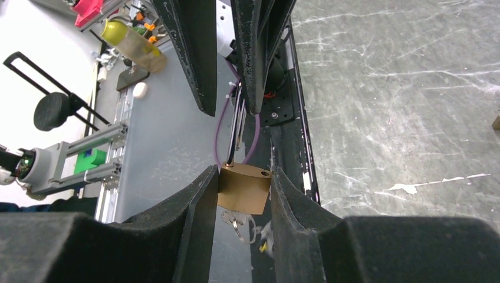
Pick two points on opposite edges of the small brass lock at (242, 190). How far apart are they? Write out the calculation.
Actual span ≈ 2.8 cm
Endpoints: (238, 211), (248, 165)
Apparent span = √((248 - 238)² + (211 - 165)²) = 47 px
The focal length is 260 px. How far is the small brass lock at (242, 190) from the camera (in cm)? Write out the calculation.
Distance = focal length × actual span / apparent span = 260 × 2.8 / 47 = 15.5 cm
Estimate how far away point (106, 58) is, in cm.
271.4
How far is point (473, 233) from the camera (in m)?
0.03
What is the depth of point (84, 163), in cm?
77.5
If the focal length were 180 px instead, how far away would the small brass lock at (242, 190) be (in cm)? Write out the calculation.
Distance = focal length × actual span / apparent span = 180 × 2.8 / 47 = 10.7 cm
